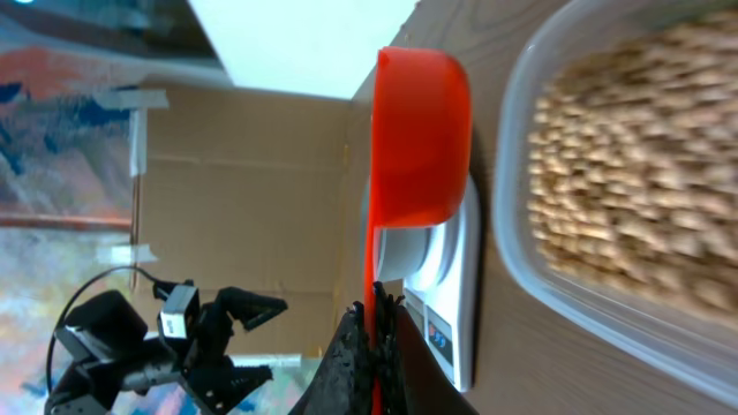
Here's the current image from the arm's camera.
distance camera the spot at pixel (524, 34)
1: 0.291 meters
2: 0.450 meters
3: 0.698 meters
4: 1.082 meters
1: 0.291 meters
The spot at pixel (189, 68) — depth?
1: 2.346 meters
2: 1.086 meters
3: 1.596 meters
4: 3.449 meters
2: 1.086 meters
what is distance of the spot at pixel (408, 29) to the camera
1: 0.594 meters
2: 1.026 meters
1: 0.594 meters
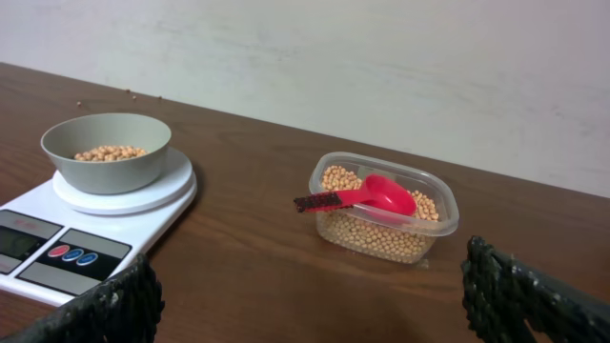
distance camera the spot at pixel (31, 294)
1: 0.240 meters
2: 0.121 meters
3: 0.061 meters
1: 0.240 meters
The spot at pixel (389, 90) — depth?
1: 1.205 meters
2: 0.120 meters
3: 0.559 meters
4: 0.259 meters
3: 0.559 meters
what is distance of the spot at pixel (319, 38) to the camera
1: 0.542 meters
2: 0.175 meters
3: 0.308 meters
1: 0.542 meters
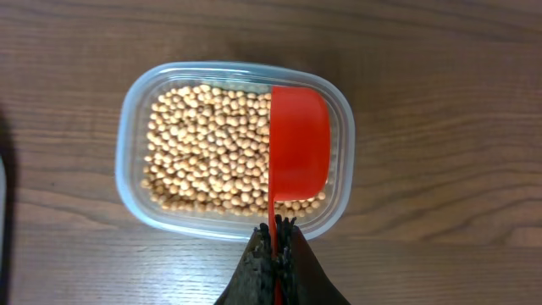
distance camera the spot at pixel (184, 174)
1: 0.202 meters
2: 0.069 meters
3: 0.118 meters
1: 0.202 meters
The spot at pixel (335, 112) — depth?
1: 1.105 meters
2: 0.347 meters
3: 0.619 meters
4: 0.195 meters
4: 0.195 meters
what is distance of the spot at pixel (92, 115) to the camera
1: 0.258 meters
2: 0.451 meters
1: 0.258 meters
